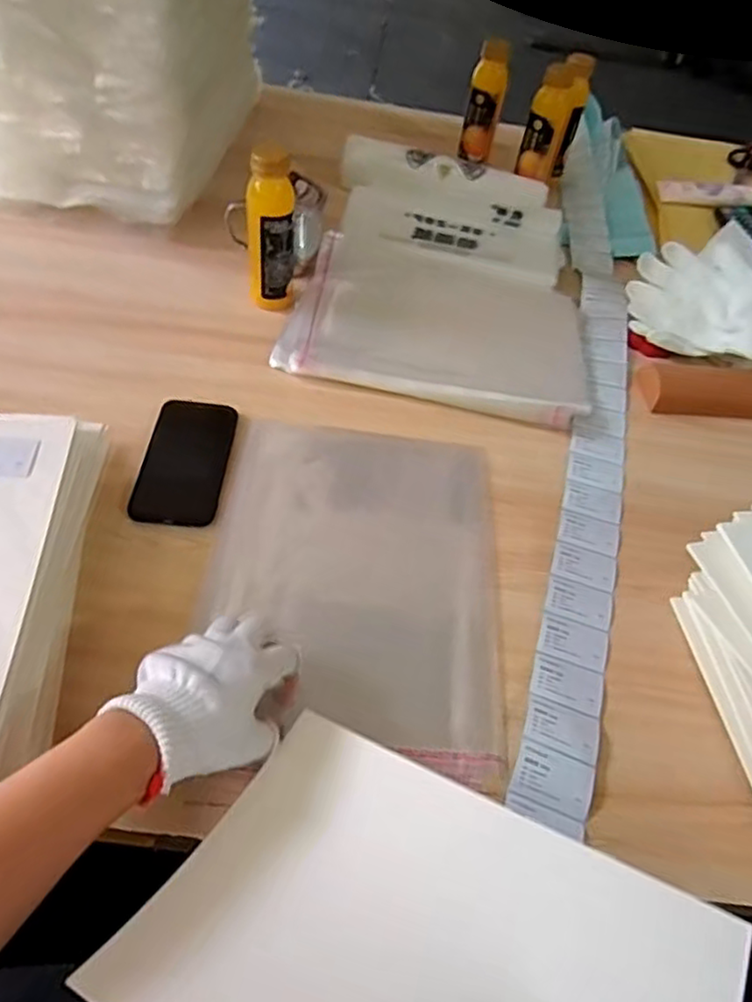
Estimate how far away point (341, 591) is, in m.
0.574
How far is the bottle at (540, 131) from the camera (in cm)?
97.2
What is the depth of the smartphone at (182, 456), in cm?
64.7
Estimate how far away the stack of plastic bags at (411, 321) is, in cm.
79.9
